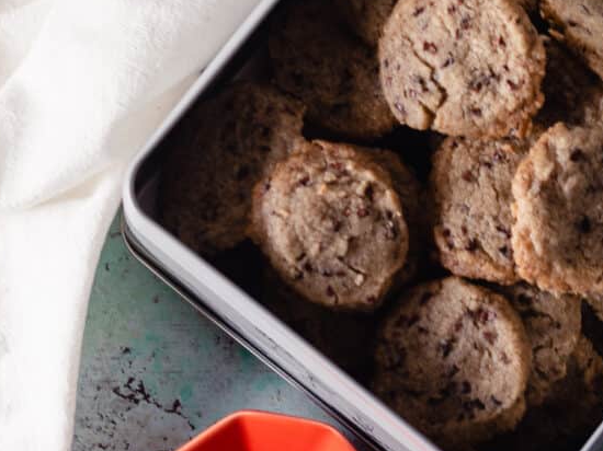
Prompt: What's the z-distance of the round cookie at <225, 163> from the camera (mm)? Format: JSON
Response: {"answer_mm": 565}

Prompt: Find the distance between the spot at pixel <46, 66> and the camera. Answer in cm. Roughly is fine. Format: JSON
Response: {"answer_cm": 58}

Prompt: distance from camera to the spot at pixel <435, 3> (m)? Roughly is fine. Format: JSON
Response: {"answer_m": 0.54}

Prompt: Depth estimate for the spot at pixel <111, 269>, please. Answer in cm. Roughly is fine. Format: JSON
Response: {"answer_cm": 62}

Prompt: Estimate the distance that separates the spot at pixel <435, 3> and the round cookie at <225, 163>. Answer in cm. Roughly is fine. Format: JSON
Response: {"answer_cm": 9}

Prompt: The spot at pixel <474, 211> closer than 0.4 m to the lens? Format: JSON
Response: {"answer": false}

